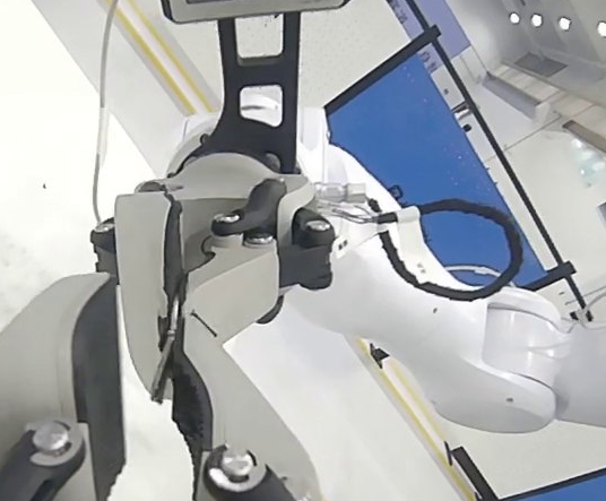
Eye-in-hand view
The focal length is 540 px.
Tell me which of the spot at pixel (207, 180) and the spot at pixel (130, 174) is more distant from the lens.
the spot at pixel (130, 174)
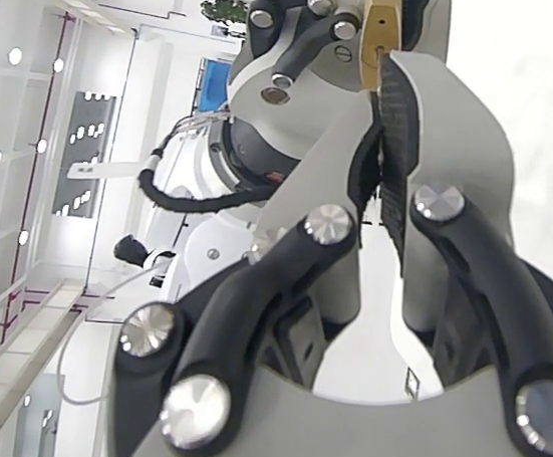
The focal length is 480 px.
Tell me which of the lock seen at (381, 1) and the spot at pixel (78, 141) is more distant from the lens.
the spot at pixel (78, 141)
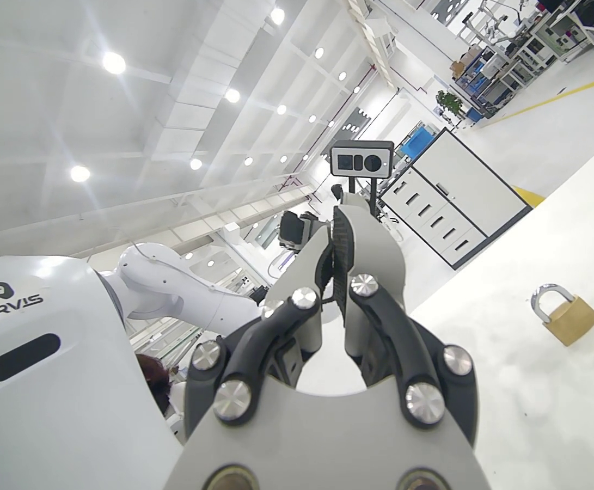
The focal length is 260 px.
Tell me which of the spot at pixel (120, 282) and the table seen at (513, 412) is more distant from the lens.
the spot at pixel (120, 282)
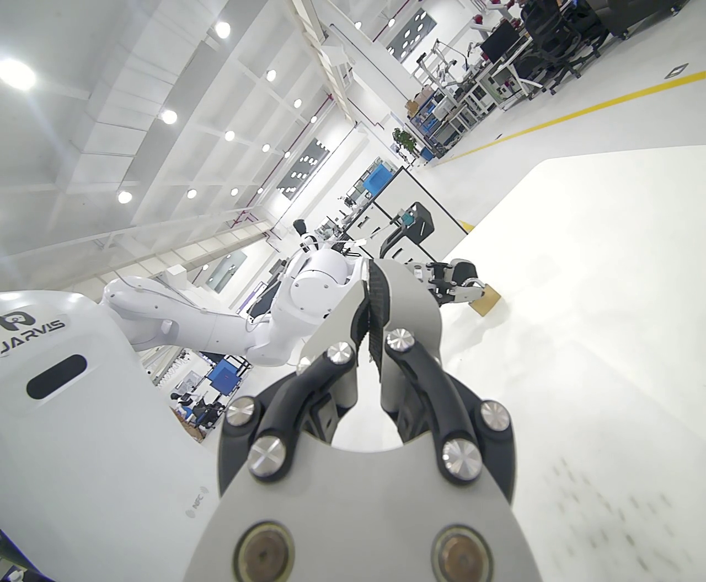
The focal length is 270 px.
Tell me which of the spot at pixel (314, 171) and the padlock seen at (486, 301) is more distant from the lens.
the spot at pixel (314, 171)
